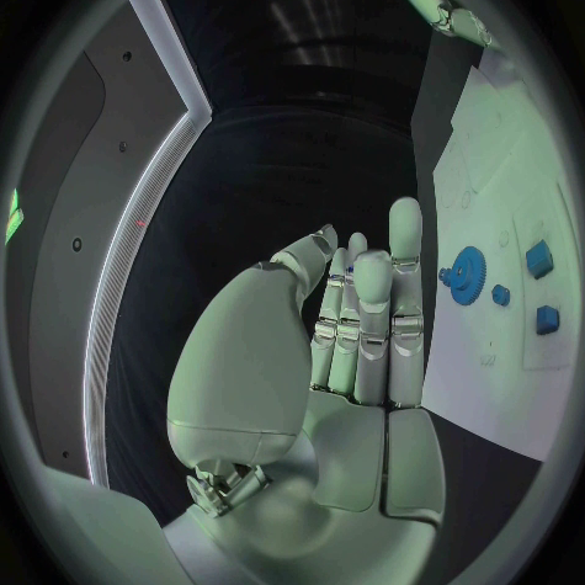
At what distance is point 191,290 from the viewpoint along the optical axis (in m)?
0.740

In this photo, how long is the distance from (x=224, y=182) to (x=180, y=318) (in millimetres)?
657

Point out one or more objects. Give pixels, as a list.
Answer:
- blue gear (467,274)

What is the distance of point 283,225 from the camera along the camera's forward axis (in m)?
0.710

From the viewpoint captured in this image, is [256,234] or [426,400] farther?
[256,234]

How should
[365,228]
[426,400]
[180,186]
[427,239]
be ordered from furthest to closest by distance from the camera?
1. [180,186]
2. [365,228]
3. [427,239]
4. [426,400]

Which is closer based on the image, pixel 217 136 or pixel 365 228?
pixel 365 228

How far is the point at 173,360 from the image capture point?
2.235ft

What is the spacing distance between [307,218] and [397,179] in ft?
1.596

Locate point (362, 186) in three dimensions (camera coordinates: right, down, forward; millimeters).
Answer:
(323, -393, 680)

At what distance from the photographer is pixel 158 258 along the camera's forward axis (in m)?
0.854

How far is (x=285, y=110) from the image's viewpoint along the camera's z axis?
0.962 meters

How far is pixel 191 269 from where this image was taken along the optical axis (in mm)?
768

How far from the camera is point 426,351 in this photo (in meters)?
0.214

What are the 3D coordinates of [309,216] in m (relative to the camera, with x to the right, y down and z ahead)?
(0.074, -0.264, 0.697)

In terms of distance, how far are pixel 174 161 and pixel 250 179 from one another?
34.51 inches

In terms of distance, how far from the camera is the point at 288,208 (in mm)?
729

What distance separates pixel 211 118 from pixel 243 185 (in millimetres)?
1095
